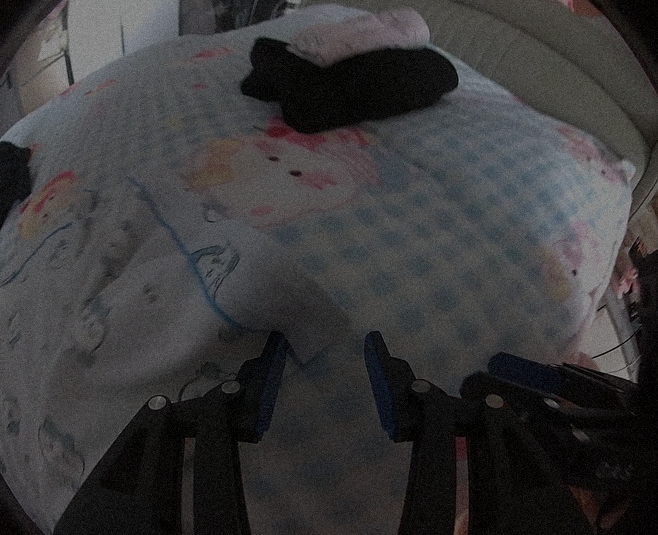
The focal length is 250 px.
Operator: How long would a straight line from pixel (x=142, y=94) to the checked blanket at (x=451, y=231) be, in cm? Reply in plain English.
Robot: My estimate is 55 cm.
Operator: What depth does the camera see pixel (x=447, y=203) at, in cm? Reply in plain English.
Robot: The depth is 21 cm.
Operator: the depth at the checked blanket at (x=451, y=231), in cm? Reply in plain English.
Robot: 18 cm, roughly.
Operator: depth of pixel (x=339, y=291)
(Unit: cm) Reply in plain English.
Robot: The camera is 15 cm from pixel (x=339, y=291).
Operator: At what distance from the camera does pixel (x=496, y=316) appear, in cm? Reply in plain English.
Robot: About 15 cm from the camera.
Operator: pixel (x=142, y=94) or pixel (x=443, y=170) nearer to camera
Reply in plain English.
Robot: Pixel (x=443, y=170), by the look of it.
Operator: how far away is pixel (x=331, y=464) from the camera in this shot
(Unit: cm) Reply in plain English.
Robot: Estimated at 10 cm.
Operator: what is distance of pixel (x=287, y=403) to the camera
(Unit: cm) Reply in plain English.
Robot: Somewhere near 11 cm.
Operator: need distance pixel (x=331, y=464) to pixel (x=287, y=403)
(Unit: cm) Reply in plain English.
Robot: Roughly 4 cm in a straight line.
